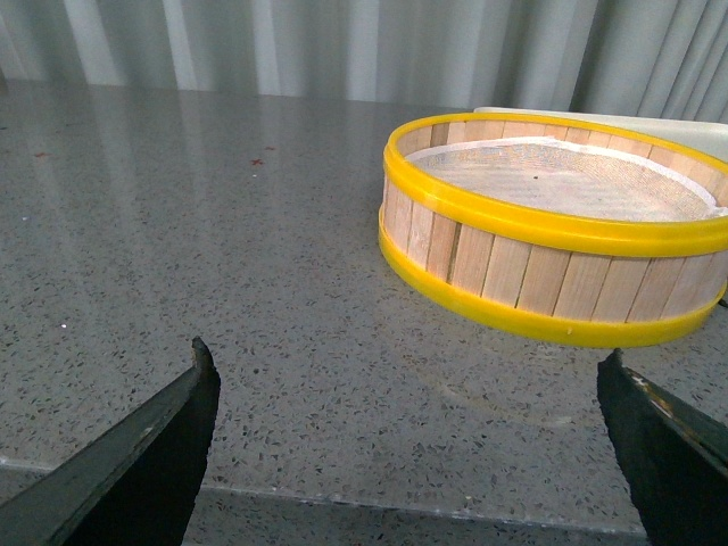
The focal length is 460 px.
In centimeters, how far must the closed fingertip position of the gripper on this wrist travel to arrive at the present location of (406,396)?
9.6

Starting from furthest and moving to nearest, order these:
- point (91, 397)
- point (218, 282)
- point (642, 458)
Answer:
point (218, 282), point (91, 397), point (642, 458)

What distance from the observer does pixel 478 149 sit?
38.1cm

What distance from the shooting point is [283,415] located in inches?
7.14

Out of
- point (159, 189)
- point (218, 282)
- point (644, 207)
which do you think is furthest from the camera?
point (159, 189)

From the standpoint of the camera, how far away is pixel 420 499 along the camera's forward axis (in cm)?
15.4

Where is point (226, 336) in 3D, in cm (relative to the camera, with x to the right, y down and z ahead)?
(-6.6, 2.7, 22.0)

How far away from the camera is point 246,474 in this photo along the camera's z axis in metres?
0.159

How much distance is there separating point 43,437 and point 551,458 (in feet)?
0.624

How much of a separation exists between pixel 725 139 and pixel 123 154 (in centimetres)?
74.4

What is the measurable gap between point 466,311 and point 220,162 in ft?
1.016

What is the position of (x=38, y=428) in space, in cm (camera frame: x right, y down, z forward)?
(-12.4, 5.7, 17.1)

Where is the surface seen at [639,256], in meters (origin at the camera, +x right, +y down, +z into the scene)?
(0.122, -0.010, 0.199)

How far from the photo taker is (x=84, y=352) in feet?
0.680

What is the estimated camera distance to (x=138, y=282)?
0.256 metres

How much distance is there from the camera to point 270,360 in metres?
0.208

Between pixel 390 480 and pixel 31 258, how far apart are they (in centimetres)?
25.6

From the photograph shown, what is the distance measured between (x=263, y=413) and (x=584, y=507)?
12.1 cm

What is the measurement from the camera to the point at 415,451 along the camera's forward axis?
17.0 cm

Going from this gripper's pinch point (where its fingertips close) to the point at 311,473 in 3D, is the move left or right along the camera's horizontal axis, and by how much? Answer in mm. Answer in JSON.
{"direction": "left", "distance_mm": 28}

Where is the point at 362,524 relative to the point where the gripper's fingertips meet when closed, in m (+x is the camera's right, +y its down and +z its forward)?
(-0.009, 0.062, 0.051)

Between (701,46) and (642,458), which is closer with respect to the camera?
(642,458)

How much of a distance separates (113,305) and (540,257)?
0.712 ft

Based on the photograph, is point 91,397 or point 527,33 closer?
point 91,397

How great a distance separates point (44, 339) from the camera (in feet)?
0.698

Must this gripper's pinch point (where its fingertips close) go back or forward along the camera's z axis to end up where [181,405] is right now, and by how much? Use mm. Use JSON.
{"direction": "back", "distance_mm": 21}

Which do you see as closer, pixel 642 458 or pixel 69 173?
pixel 642 458
